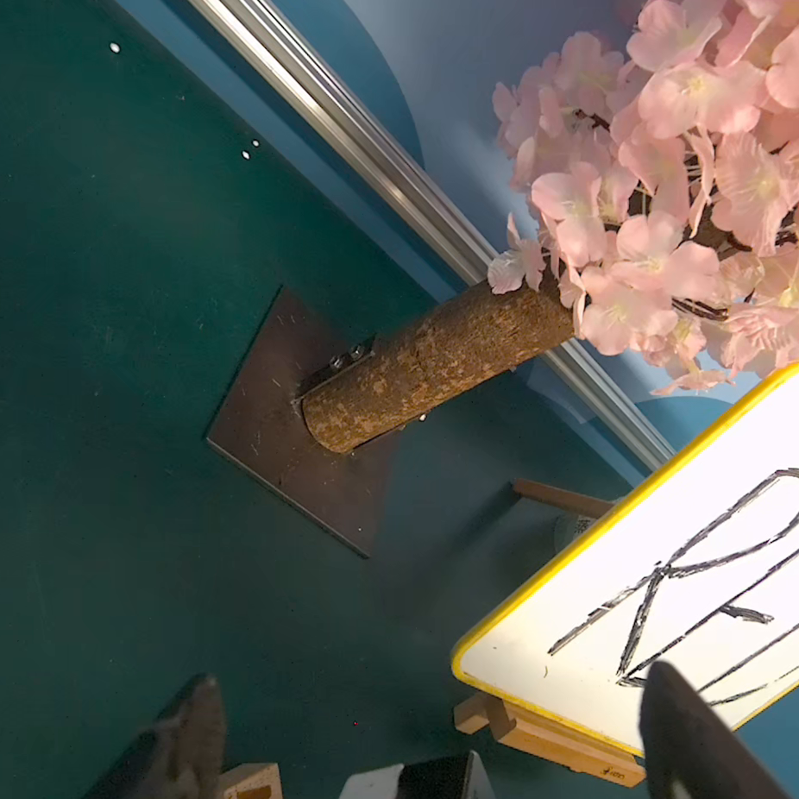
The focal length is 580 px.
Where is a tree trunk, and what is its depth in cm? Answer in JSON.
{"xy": [483, 332], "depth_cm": 32.1}
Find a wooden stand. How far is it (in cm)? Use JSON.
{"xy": [524, 731], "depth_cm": 38.1}
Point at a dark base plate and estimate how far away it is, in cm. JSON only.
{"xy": [329, 483], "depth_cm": 39.9}
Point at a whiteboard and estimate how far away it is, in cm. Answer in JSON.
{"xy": [737, 573], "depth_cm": 38.8}
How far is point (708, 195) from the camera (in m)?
0.219
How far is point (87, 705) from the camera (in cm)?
25.6
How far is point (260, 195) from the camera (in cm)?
45.1
